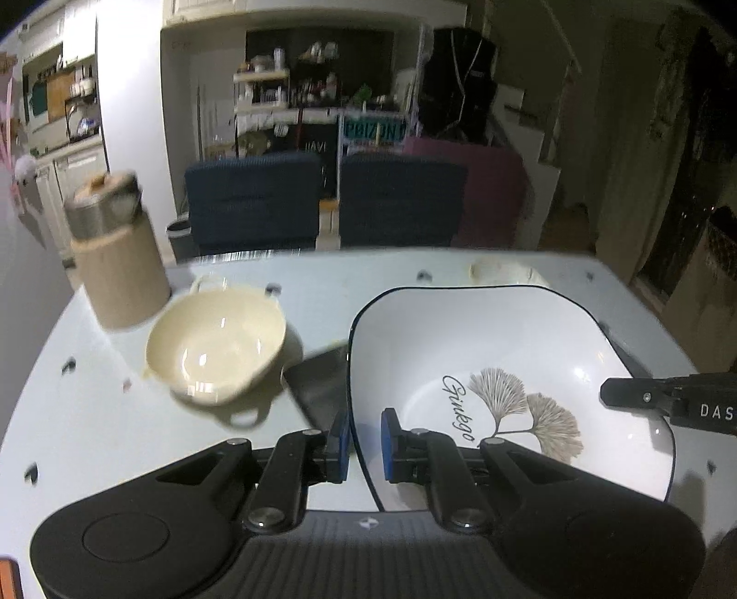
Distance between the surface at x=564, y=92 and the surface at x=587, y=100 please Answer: approximately 0.41 m
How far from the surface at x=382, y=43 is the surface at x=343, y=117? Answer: approximately 0.72 m
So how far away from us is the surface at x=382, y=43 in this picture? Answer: approximately 1.67 m
